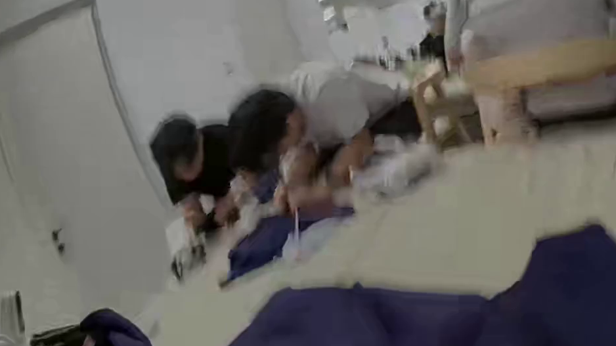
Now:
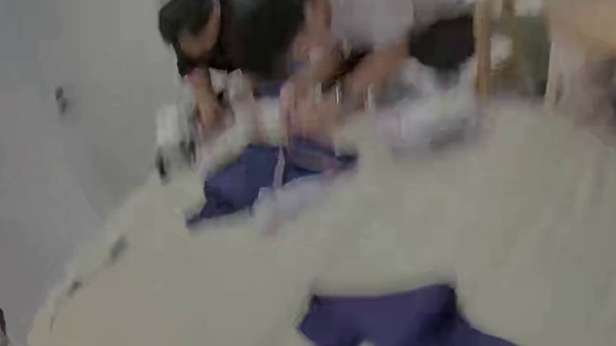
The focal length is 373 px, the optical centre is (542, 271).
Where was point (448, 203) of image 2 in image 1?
[433, 210]
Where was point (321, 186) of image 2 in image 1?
[334, 225]
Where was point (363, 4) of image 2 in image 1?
[327, 107]
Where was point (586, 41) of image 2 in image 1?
[498, 85]
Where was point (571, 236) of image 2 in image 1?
[523, 198]
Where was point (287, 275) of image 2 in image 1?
[323, 281]
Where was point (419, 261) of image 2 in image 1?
[422, 241]
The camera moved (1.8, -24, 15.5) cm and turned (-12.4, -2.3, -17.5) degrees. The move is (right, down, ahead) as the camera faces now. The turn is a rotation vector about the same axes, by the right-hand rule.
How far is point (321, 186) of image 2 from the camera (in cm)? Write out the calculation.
Match in image 1: (334, 225)
Lens distortion: too large to triangulate
Depth ~ 57.8 cm
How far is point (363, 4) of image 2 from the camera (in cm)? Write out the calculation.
Match in image 1: (327, 107)
Lens distortion: too large to triangulate
Depth ~ 65.5 cm
